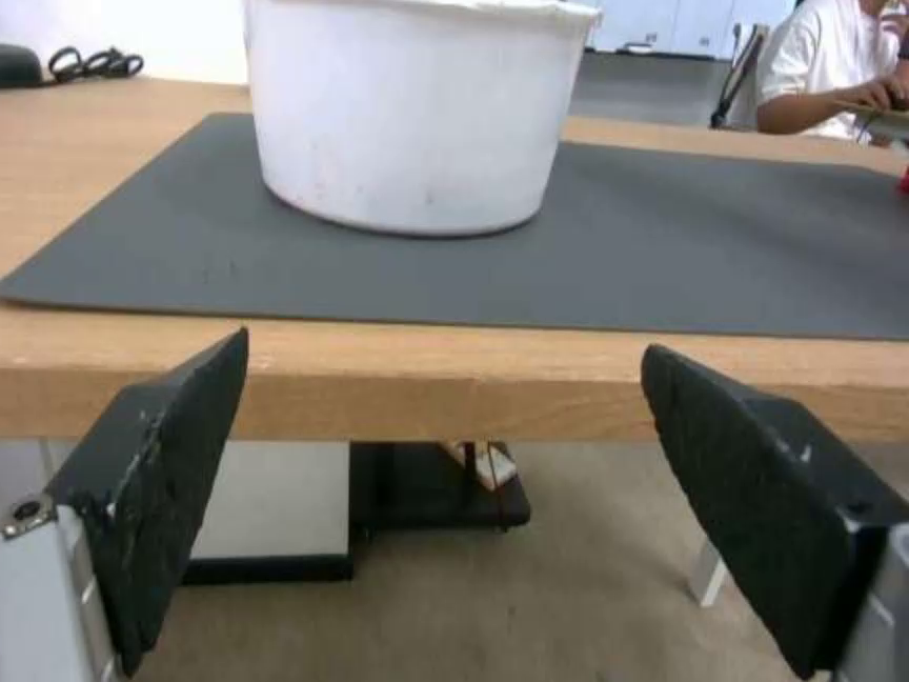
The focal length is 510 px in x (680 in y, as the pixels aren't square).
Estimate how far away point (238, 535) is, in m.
1.10
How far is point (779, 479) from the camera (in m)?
0.08
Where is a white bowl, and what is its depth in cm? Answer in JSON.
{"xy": [412, 100], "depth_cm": 25.9}
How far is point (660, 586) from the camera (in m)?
1.19
